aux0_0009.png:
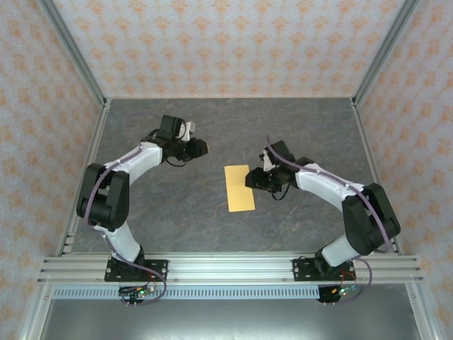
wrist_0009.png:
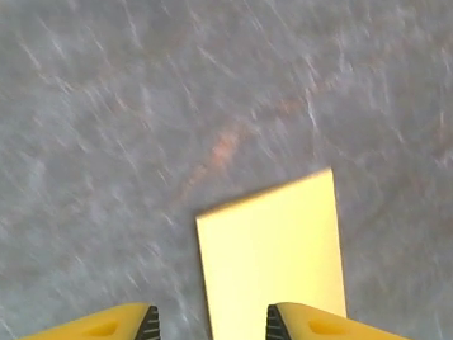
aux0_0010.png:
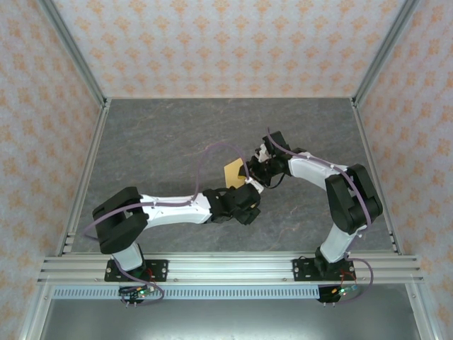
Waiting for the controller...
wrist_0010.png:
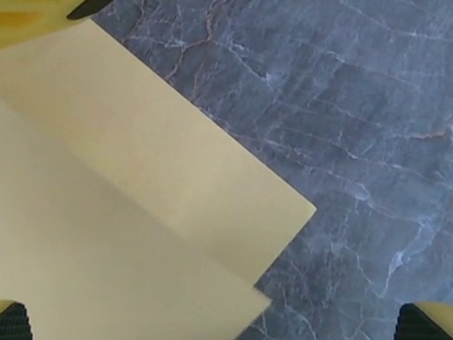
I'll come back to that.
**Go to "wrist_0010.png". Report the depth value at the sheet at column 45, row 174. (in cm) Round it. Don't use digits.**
Sixteen centimetres

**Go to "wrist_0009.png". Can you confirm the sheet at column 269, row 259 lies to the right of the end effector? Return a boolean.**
True

